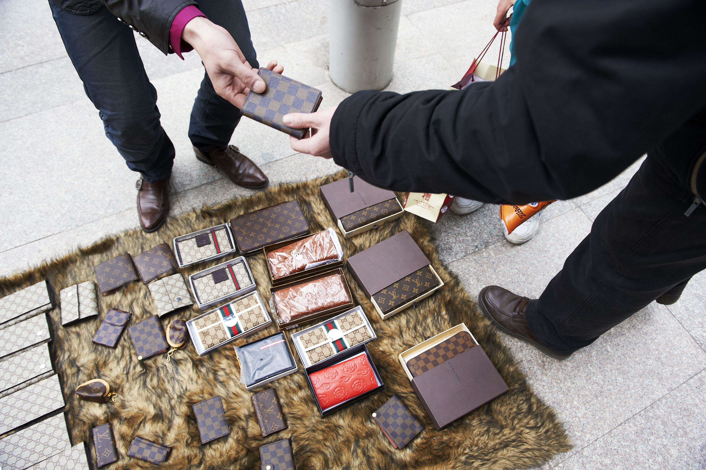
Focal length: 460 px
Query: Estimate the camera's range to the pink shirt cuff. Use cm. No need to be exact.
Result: Close to 84 centimeters.
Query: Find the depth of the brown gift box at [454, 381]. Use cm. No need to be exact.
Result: 93 centimeters.
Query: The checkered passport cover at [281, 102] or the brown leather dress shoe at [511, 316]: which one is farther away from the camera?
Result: The farther one is the brown leather dress shoe.
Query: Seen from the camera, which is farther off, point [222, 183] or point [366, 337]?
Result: My answer is point [222, 183].
